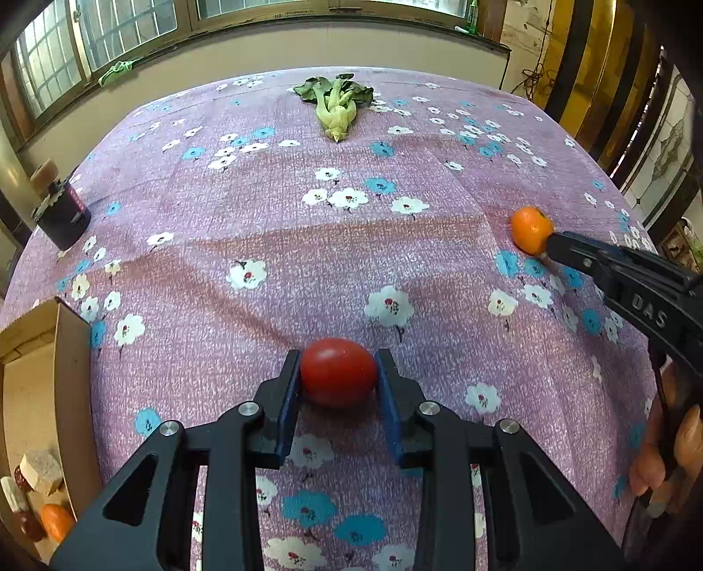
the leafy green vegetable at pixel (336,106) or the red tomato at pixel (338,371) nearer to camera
The red tomato
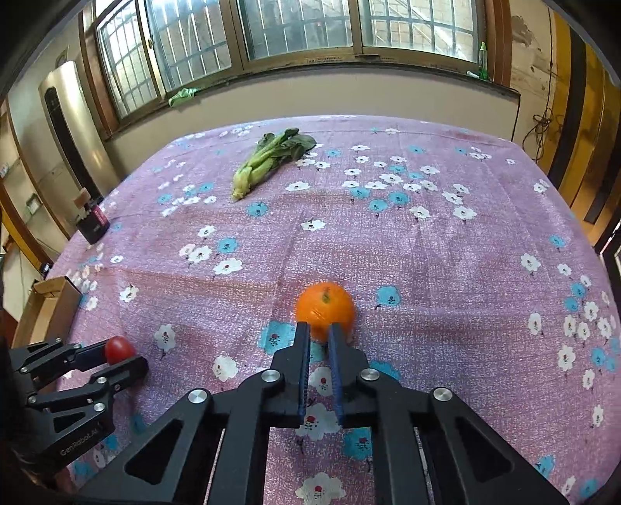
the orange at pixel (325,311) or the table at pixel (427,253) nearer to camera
The orange
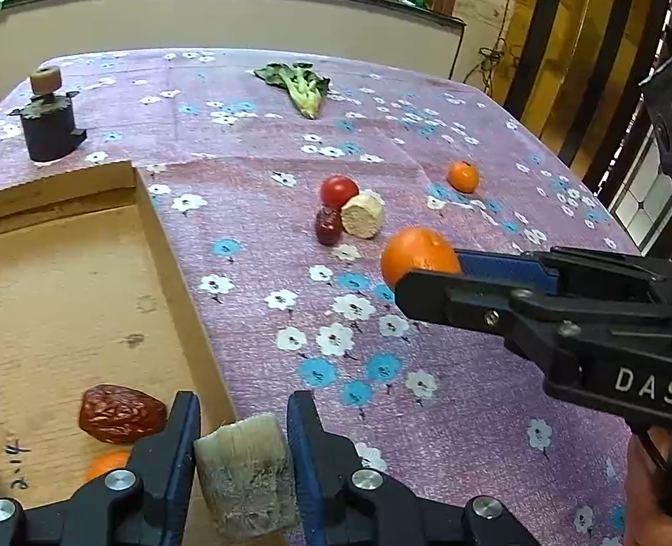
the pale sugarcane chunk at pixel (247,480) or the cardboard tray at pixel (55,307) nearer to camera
The pale sugarcane chunk
